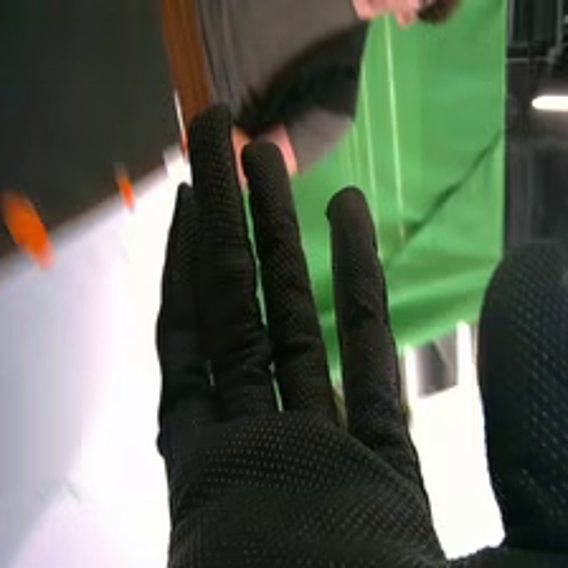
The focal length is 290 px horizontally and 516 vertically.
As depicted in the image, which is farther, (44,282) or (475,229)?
(475,229)

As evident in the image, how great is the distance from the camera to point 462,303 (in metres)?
1.45

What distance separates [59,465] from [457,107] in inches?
58.91

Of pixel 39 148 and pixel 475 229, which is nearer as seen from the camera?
pixel 39 148

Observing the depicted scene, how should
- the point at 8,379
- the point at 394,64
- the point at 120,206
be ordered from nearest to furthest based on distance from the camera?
1. the point at 8,379
2. the point at 120,206
3. the point at 394,64

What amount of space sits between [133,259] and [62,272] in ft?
0.21

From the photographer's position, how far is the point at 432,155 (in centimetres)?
132.1

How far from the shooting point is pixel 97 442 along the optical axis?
0.18 metres

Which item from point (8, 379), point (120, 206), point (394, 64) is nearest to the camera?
point (8, 379)

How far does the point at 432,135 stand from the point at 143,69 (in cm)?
132.2

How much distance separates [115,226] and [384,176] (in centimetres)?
130.3

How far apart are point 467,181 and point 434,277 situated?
293 mm

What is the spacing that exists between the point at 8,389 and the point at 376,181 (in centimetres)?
137.5

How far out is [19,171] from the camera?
0.15 meters

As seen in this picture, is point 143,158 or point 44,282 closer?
point 44,282

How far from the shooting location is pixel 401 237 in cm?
141.4

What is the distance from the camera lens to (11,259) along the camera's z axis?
143mm

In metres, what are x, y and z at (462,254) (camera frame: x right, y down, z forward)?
(0.870, -0.075, 1.407)

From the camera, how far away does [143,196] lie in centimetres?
25.7

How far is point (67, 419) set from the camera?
0.532 feet

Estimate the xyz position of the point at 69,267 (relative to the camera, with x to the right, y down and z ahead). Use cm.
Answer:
(-13.4, -0.5, 17.5)

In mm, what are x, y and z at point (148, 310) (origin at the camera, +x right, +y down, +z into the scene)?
(-119, 14, 244)

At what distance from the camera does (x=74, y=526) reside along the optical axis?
15.9 centimetres
